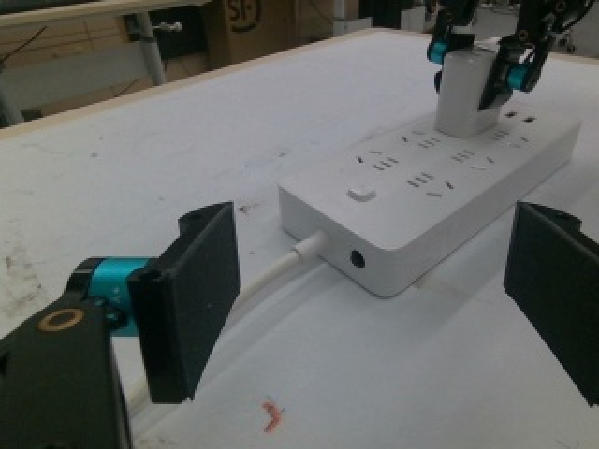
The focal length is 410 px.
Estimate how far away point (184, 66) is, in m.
2.523
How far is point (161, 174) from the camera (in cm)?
29.3
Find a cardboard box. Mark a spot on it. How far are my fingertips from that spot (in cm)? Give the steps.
Where the fingertips would meet: pixel (371, 251), depth ≈ 11.4 cm
Cardboard box: pixel (261, 28), depth ≈ 249.8 cm
Forward = object depth − fingertip depth = 249.8 − 11.4 = 238.4 cm
Right of the fingertips ≈ -48.0 cm
Down from the fingertips ≈ -121.6 cm
Distance = √(forward² + right² + down²) = √(238.4² + (-48.0)² + (-121.6)²) = 271.9 cm
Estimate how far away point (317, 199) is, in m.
0.208
